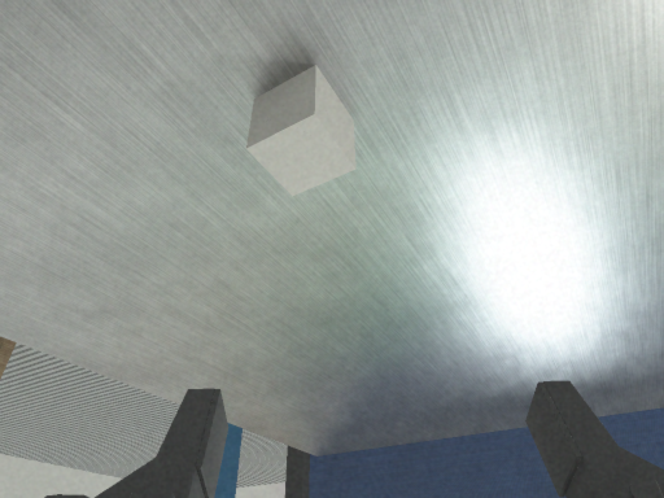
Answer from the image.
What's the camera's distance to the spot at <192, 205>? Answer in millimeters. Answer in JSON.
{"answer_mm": 232}
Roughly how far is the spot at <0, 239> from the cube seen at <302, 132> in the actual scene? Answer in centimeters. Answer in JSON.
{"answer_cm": 20.1}
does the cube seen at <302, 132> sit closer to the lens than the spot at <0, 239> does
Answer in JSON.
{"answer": true}
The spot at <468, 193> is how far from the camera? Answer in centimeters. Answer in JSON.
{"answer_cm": 22.7}
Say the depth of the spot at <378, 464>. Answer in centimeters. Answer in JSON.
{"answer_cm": 62.4}
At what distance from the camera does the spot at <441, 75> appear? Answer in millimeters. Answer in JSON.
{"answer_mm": 174}
